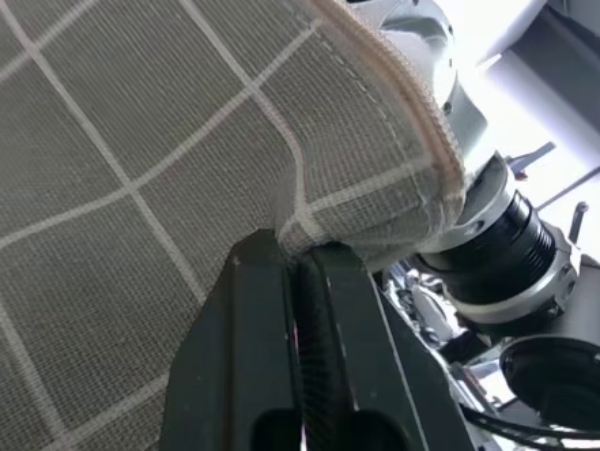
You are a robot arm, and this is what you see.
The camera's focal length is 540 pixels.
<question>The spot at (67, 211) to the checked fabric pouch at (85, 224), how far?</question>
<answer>Estimated: 6 millimeters.</answer>
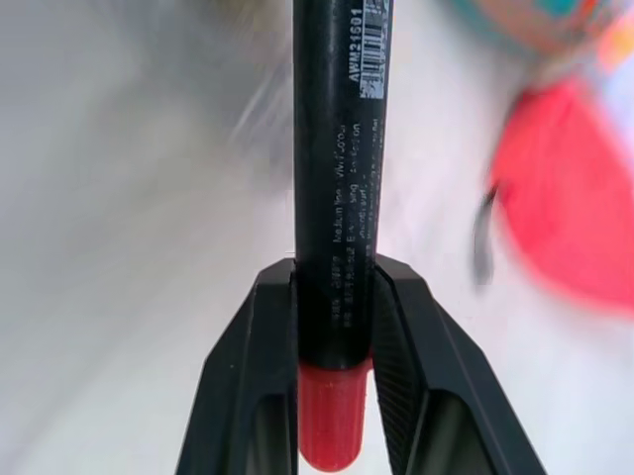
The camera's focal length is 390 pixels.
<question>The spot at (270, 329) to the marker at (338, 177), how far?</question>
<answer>Estimated: 31 millimeters.</answer>
